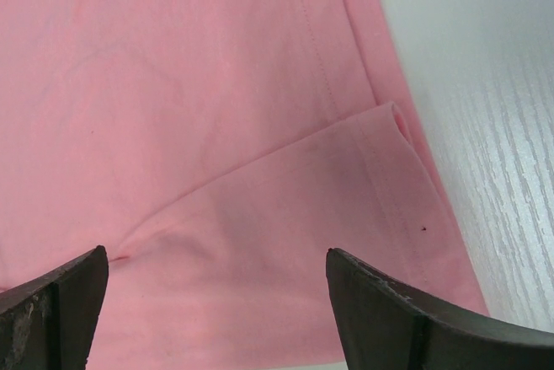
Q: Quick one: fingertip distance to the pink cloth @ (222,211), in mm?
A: roughly 62 mm
